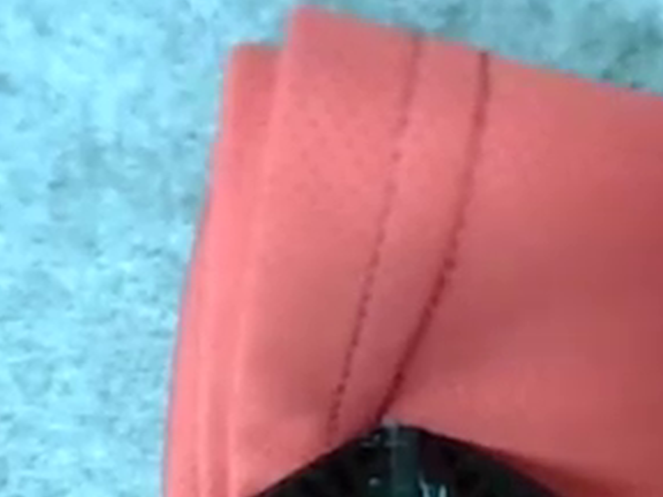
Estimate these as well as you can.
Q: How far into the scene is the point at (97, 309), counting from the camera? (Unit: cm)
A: 11.3 centimeters
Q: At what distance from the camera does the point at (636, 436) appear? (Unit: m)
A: 0.105 meters
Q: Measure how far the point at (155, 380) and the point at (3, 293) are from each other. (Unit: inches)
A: 0.7 inches
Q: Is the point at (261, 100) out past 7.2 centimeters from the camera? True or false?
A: true
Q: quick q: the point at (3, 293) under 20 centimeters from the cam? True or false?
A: true
